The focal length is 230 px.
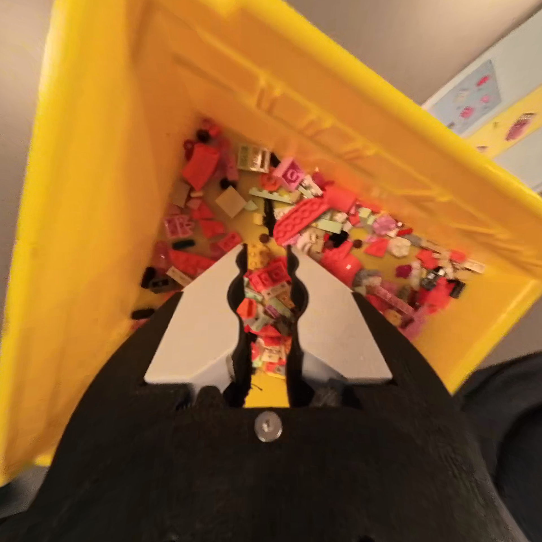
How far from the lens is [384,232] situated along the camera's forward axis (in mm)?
183

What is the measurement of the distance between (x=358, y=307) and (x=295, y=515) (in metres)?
0.063

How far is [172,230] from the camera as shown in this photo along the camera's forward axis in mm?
167

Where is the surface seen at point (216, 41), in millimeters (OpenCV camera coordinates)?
(-18, -77, 76)

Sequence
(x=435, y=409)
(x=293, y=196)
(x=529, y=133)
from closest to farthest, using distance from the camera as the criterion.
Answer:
(x=435, y=409) → (x=293, y=196) → (x=529, y=133)

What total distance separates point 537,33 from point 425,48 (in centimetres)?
6.8

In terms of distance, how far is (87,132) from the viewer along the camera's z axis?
73 millimetres

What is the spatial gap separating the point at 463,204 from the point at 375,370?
100 millimetres

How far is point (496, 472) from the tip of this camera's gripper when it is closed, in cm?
44.5

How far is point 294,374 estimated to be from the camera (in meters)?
0.210

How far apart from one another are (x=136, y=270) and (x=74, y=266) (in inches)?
2.54

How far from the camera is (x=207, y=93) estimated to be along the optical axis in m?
0.115

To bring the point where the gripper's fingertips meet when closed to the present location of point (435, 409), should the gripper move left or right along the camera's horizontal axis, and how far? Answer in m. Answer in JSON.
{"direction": "right", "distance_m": 0.041}

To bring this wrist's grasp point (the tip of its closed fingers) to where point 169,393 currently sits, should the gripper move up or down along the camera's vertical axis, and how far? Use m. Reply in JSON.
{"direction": "down", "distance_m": 0.047}

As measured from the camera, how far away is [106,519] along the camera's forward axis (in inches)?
1.51

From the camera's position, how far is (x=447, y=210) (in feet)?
0.412

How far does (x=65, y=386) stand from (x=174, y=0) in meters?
0.175

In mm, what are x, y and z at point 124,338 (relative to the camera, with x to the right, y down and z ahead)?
(-120, 55, 186)

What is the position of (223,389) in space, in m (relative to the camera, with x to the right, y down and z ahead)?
(-0.015, 0.038, 0.073)

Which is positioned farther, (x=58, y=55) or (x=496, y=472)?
(x=496, y=472)

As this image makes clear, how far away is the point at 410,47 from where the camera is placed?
0.495ft

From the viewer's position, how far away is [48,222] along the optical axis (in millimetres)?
74

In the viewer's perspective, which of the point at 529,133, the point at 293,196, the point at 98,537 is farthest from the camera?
the point at 529,133

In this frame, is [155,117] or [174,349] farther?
[155,117]

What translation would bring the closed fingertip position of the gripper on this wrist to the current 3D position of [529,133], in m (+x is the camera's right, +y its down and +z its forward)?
(0.200, -0.091, 0.024)

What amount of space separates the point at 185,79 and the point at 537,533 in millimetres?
536

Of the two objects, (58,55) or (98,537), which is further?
(58,55)
